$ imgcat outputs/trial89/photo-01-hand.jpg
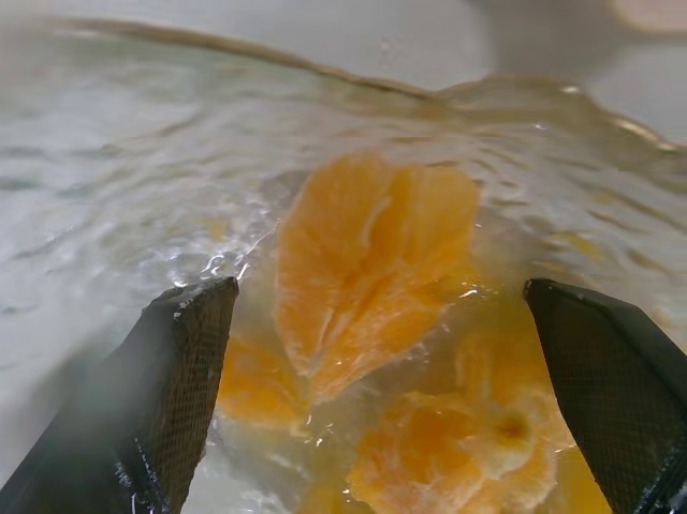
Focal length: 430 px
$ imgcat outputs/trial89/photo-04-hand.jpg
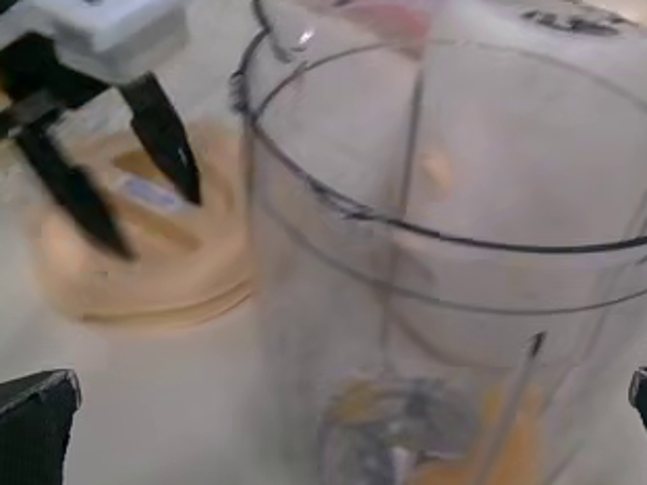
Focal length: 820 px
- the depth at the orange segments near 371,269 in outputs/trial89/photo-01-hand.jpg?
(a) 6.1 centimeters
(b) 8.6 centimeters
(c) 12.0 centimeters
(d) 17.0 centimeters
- (b) 8.6 centimeters
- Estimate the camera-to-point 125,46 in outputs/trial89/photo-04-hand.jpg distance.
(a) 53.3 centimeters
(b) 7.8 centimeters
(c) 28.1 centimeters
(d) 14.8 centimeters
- (c) 28.1 centimeters
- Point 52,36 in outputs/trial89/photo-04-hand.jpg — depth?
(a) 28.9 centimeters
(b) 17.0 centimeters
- (a) 28.9 centimeters
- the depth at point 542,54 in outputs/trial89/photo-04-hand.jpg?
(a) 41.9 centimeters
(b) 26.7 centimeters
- (b) 26.7 centimeters
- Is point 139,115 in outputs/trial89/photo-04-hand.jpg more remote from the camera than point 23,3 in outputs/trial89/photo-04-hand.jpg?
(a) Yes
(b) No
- (a) Yes
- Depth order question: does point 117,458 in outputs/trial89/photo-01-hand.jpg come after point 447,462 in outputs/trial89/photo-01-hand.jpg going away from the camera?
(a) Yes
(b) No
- (b) No
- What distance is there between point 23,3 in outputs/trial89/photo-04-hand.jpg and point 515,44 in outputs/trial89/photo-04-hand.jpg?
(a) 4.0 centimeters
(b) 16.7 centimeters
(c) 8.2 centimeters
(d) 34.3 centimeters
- (b) 16.7 centimeters
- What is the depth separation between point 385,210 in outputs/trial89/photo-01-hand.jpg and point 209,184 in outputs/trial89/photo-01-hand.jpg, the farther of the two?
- 2.0 centimeters.
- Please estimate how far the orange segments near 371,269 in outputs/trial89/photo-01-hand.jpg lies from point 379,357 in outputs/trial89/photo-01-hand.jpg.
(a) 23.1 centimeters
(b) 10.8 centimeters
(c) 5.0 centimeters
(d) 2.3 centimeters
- (d) 2.3 centimeters
